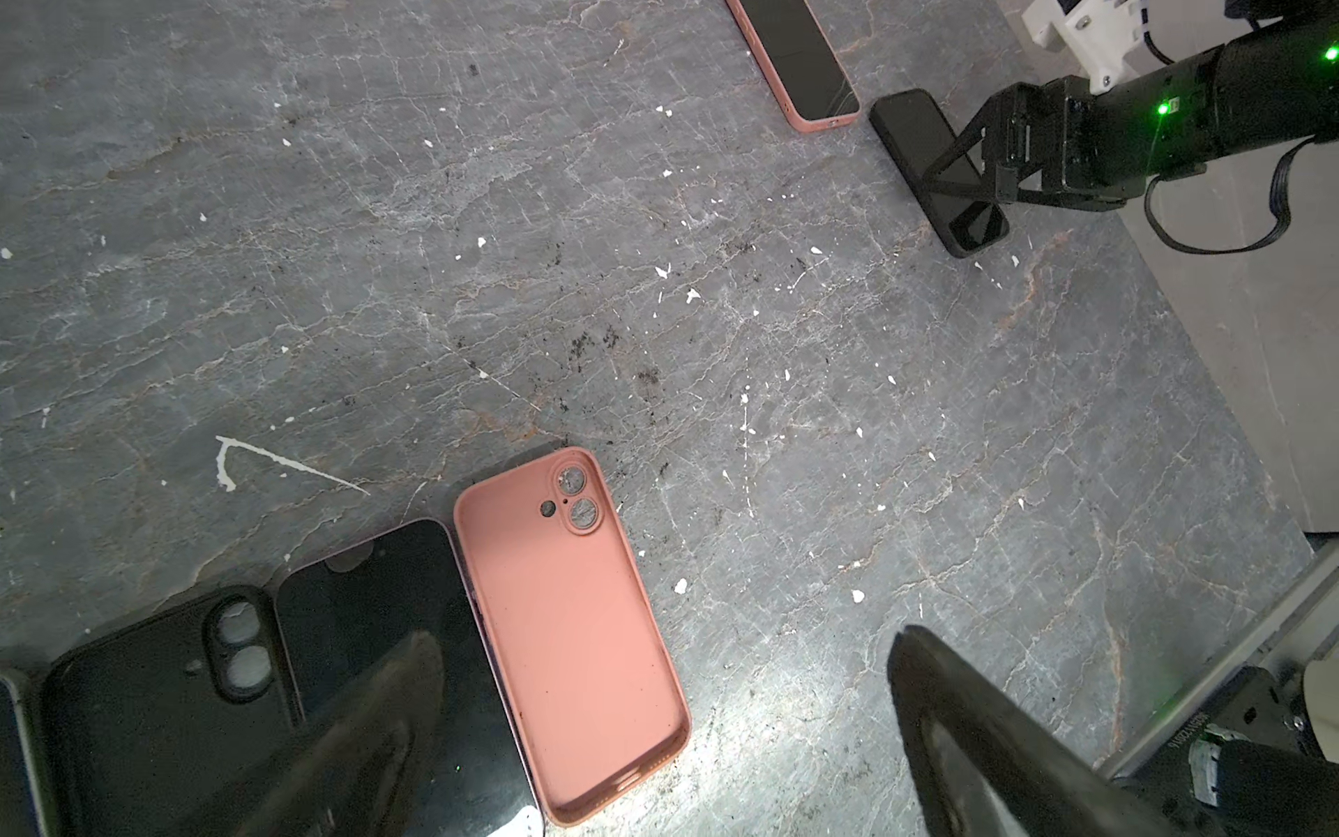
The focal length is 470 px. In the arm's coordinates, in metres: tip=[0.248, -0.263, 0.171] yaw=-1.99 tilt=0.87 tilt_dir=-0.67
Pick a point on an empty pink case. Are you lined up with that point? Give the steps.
Empty pink case: at (573, 623)
Spot straight below the gripper: (581, 622)
Gap right in the picture ≈ -0.003 m
Gap up in the picture ≈ 0.000 m
Picture right, in the arm's axes = (cos(yaw), sin(yaw)) = (cos(-1.99), sin(-1.99)) = (-0.407, -0.913)
Picture up, in the arm's axes = (-sin(yaw), cos(yaw)) = (0.913, -0.407)
Move = gap right × picture right + gap up × picture up = -0.003 × (-0.407, -0.913) + 0.000 × (0.913, -0.407) = (0.001, 0.003) m
Target = tip + move = (0.248, -0.263) + (0.001, 0.003) = (0.249, -0.260) m
Distance to move = √(0.001² + 0.003²) = 0.003 m
Lined up (within 0.02 m)? 0.003 < 0.02, so yes
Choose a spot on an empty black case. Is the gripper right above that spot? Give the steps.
Empty black case: at (167, 711)
Spot straight below the gripper: (581, 622)
Gap right in the picture ≈ -0.160 m
Gap up in the picture ≈ -0.027 m
Picture right, in the arm's axes = (cos(yaw), sin(yaw)) = (cos(-1.99), sin(-1.99)) = (-0.407, -0.913)
Picture up, in the arm's axes = (-sin(yaw), cos(yaw)) = (0.913, -0.407)
Move = gap right × picture right + gap up × picture up = -0.160 × (-0.407, -0.913) + (-0.027) × (0.913, -0.407) = (0.040, 0.157) m
Target = tip + move = (0.248, -0.263) + (0.040, 0.157) = (0.288, -0.106) m
Distance to move = √(0.040² + 0.157²) = 0.162 m
Lined up (within 0.02 m)? 0.162 ≥ 0.02, so no
